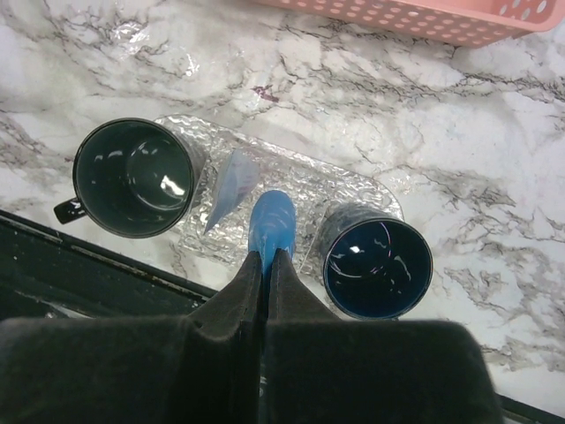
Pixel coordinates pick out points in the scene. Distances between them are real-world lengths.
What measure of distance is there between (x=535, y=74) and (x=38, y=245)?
21.14 inches

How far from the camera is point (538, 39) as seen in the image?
13.21 inches

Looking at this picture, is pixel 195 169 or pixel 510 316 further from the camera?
pixel 510 316

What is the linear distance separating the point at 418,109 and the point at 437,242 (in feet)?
0.462

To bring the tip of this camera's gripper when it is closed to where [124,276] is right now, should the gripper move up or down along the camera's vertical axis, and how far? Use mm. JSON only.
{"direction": "down", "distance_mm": 46}

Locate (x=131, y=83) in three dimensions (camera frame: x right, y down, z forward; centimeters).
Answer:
(-14.8, -12.6, 33.0)

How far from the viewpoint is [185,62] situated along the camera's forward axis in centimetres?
32.9

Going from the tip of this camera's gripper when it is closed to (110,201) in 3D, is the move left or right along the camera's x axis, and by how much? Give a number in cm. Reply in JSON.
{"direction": "left", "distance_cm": 14.0}

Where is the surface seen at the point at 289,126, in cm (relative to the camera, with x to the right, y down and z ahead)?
(0.4, -8.7, 34.3)

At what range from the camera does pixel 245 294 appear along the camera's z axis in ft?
0.313

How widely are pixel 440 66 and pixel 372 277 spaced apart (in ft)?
0.723

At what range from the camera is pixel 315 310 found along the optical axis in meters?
0.084

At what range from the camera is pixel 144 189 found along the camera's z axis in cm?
33.7

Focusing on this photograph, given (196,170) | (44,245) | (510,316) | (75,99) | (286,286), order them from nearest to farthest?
(286,286) → (196,170) → (75,99) → (44,245) → (510,316)

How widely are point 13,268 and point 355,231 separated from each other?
0.360m

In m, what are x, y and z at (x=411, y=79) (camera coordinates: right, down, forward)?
(0.125, -0.133, 0.338)

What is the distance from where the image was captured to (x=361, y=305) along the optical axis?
0.999 ft

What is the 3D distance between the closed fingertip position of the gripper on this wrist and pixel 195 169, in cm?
14.3

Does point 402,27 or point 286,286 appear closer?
point 286,286

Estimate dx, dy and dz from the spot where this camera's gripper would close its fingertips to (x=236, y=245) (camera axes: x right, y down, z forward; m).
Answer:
(-0.046, 0.013, 0.214)

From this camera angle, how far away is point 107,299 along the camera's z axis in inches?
14.59

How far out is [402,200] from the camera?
14.20 inches

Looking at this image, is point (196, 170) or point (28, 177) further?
point (28, 177)

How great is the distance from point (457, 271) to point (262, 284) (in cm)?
33.7

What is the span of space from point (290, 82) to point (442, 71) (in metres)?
0.150

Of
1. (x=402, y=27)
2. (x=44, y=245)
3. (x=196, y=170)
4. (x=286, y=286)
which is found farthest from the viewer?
(x=44, y=245)

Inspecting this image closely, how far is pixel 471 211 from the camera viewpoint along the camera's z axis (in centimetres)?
36.6
